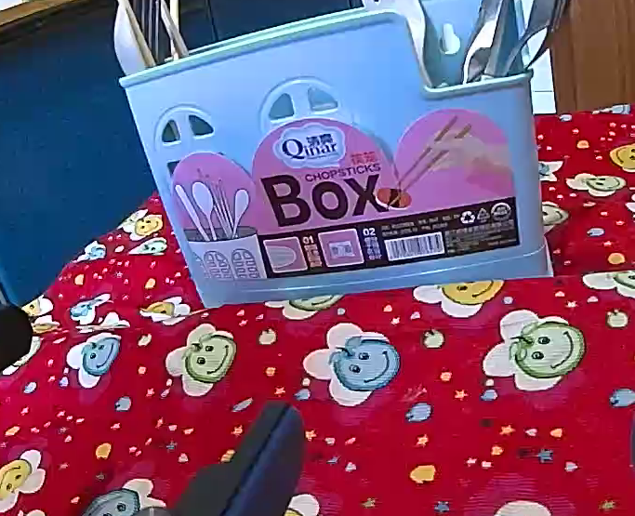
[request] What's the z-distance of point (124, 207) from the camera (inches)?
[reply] 30.2 inches
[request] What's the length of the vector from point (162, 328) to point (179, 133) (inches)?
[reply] 3.8 inches
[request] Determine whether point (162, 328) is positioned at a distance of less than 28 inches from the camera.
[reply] yes
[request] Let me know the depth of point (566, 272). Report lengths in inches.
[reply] 10.3 inches
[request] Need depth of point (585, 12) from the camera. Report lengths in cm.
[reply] 115.0 centimeters
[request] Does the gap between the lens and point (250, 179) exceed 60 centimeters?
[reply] no
